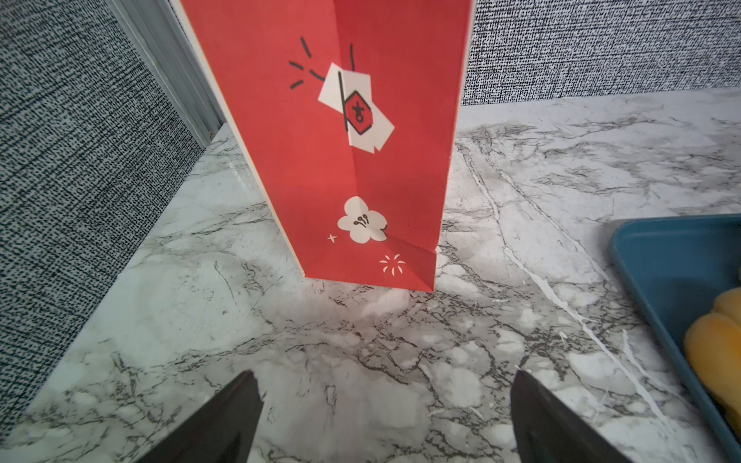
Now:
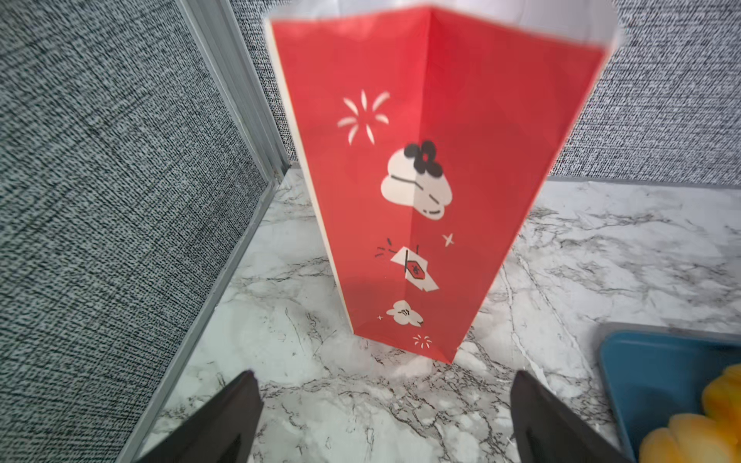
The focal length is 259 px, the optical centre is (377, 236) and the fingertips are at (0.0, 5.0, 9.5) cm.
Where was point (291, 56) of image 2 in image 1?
out of view
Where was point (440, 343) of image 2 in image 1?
[415, 261]
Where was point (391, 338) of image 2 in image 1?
[353, 270]
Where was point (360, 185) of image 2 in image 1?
out of view
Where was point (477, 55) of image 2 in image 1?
out of view
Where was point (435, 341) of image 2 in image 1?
[408, 260]
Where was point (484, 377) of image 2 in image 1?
[476, 300]
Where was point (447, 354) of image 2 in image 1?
[425, 277]
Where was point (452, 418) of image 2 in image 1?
[441, 354]
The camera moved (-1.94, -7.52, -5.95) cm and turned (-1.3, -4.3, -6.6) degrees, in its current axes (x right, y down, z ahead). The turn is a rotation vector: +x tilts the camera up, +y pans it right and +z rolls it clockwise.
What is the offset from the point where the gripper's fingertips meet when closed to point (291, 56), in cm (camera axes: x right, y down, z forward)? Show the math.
Match in image 1: out of view, so can't triangulate
Depth ≈ 8.0 cm
Right of the camera ≈ -2.7 cm
Down from the camera ≈ -5.2 cm
From the fingertips = (right, down, depth) - fingertips = (-2.7, -5.2, 8.0) - (0.0, 5.0, 9.5) = (-2.7, -10.2, -1.5) cm
Between the fingers? no
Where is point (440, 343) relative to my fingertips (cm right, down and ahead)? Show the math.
Match in image 1: (415, 261)
Lens distortion: small
Corrected for the turn = (415, 261) rotated by (1.3, 4.3, 6.6) degrees = (432, 261)
Shift in y = 261 - 343 = -82 px
Pixels from centre = 261 - 236 = 25 px
Depth = (focal length * move down - pixels from centre * move ahead) / shift = (259 * (-7.52) - 25 * (-5.95)) / (-82) = (-1947.68 - (-148.75)) / (-82) = -1798.93 / (-82) = 21.9 cm
Right of the camera ≈ 5.3 cm
Down from the camera ≈ 8.5 cm
From the fingertips = (right, down, depth) - fingertips = (5.3, 8.5, 21.9) - (0.0, 5.0, 9.5) = (5.3, 3.5, 12.4) cm
Between the fingers? no
